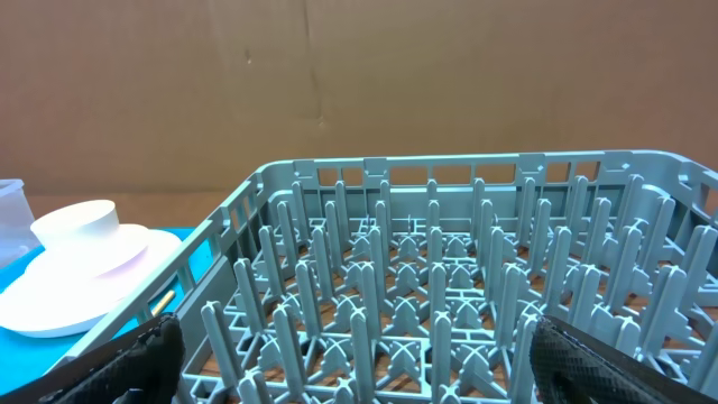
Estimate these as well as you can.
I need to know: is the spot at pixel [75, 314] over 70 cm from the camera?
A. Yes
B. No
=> B.
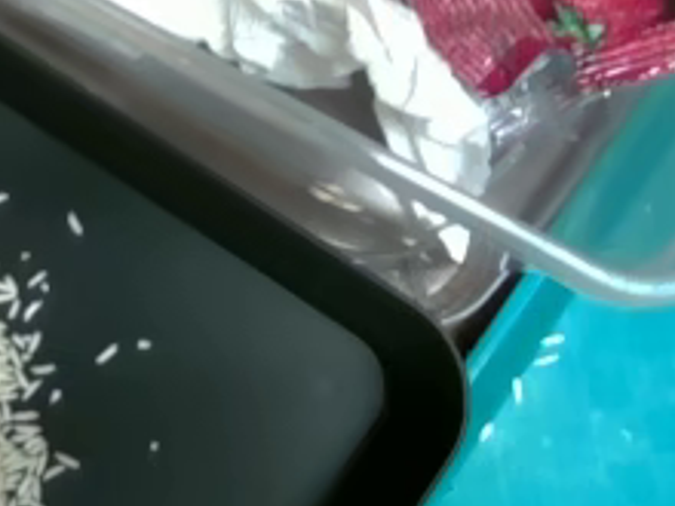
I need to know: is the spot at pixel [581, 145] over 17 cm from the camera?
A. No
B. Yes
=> B.
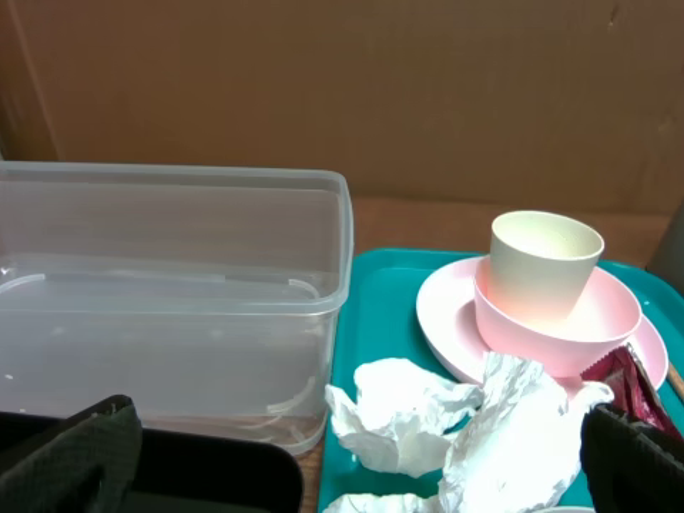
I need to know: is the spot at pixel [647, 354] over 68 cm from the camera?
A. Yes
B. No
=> B.
